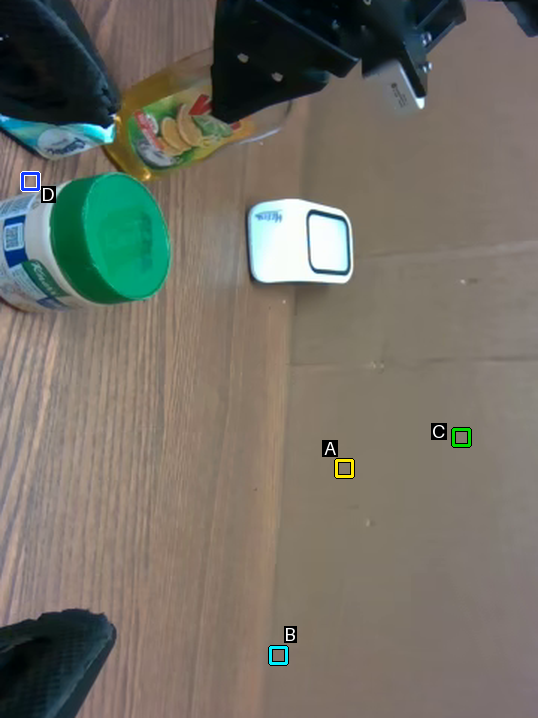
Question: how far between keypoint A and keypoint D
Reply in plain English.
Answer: 44.7 centimetres

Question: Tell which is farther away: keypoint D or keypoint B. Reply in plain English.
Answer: Keypoint B, I'd say.

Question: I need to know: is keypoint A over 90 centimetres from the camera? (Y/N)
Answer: N

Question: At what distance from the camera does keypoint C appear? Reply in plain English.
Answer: 54.4 centimetres.

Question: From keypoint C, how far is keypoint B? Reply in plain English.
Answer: The distance is about 33.6 centimetres.

